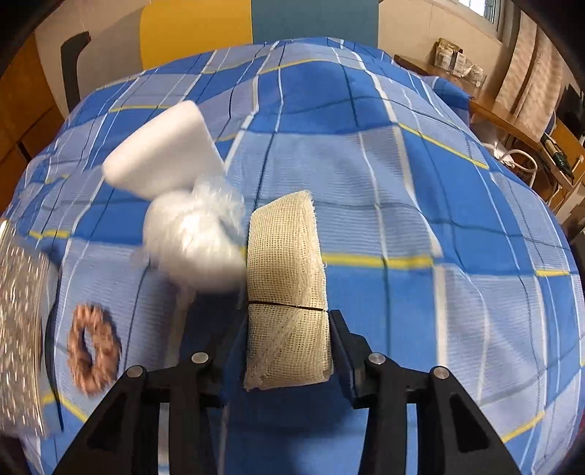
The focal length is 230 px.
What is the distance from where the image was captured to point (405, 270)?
0.462 feet

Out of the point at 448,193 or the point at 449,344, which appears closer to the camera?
the point at 449,344

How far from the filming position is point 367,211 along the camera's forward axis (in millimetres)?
165

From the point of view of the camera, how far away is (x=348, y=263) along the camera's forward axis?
0.146 m

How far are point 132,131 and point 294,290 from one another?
1.332 ft

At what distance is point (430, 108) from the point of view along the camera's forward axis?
22.5 cm

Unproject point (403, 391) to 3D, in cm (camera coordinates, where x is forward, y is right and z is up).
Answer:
(5.8, 3.8, -4.5)

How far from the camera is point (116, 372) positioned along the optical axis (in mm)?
105

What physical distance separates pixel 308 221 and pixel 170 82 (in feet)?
1.687

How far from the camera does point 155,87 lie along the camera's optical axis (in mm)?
328

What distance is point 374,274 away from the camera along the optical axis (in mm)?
142

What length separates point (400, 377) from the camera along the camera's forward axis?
6.5 cm

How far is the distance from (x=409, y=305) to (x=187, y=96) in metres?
0.499

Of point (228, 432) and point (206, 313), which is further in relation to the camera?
point (206, 313)

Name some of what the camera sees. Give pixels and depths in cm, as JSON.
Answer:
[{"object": "blue checked tabletop", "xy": [420, 182], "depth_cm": 17.5}, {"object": "cream gauze roll", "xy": [285, 288], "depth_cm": 11.3}]

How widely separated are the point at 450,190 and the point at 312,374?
8.09 inches

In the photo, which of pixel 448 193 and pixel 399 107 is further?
pixel 399 107

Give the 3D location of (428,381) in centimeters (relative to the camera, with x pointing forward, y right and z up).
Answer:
(6.3, 5.4, -4.8)
